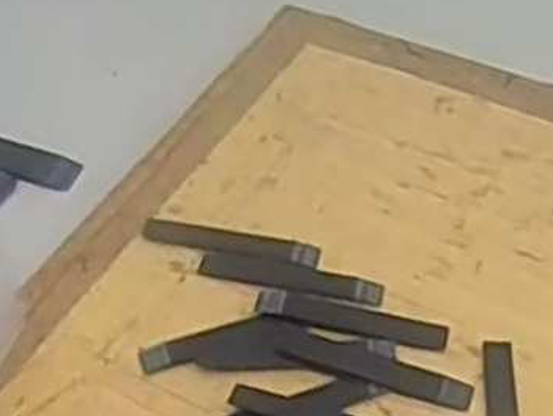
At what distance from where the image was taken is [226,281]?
0.378 meters

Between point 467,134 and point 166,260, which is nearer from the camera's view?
point 166,260

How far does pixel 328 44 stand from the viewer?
46.8cm

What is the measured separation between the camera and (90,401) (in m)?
0.347

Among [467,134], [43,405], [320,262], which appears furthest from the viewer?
[467,134]

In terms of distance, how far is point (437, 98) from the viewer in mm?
443

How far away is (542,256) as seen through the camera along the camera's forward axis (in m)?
0.384

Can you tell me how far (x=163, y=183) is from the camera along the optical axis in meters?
0.412

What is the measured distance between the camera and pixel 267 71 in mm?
458

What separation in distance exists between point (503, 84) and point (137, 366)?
18.6cm

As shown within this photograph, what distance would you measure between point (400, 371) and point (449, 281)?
41 millimetres

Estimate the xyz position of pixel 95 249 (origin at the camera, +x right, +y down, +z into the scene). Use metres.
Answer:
(-0.062, 0.014, 0.391)

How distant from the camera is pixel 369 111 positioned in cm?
43.9

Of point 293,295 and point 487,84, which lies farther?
point 487,84

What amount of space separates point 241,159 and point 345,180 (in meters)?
0.039

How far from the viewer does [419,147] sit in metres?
0.424

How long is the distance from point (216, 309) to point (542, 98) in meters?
0.157

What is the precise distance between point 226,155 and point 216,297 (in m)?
0.070

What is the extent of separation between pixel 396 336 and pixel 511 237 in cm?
6.0

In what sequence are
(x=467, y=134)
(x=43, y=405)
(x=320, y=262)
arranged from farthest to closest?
1. (x=467, y=134)
2. (x=320, y=262)
3. (x=43, y=405)

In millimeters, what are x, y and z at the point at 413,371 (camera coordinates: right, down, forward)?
(42, 50, 350)

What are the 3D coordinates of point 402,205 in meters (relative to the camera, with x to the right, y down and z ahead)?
(0.044, -0.001, 0.401)

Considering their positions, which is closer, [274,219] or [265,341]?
[265,341]
